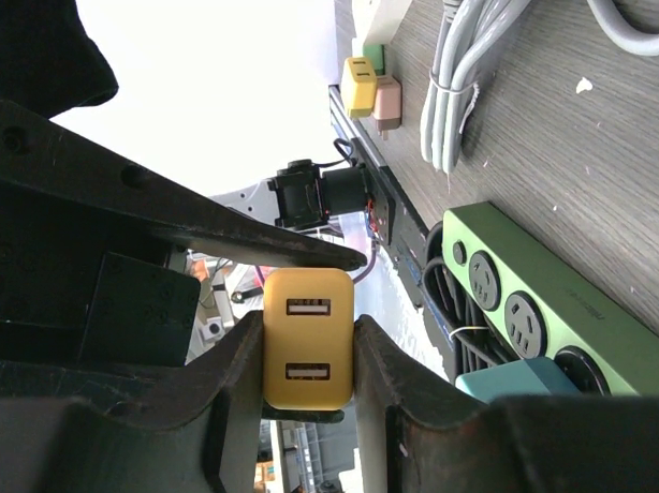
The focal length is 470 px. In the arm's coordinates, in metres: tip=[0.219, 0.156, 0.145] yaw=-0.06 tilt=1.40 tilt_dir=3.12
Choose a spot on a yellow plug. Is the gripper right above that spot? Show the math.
Yellow plug: pixel (359, 75)
Where the gripper would land: (308, 319)
Offset right in the picture: about -0.329 m (as if seen from straight overhead; perspective puts the point's pixel right of the landing spot)
Offset up in the picture: about -0.115 m (as if seen from straight overhead; perspective puts the point's pixel above the landing spot)
Picture right, in the arm's axes = (cos(yaw), sin(yaw)) = (cos(-0.06), sin(-0.06)) = (0.998, -0.060)
Picture up, in the arm's axes = (-sin(yaw), cos(yaw)) = (0.060, 0.998)
Move = offset right * picture right + offset up * picture up = -0.329 * (0.998, -0.060) + (-0.115) * (0.060, 0.998) = (-0.335, -0.095) m
Target = tip + move = (0.219, 0.156) + (-0.335, -0.095) = (-0.116, 0.061) m
Length of the move = sqrt((-0.335)^2 + (-0.095)^2) = 0.348 m
Lined up (within 0.02 m)? 0.348 >= 0.02, so no
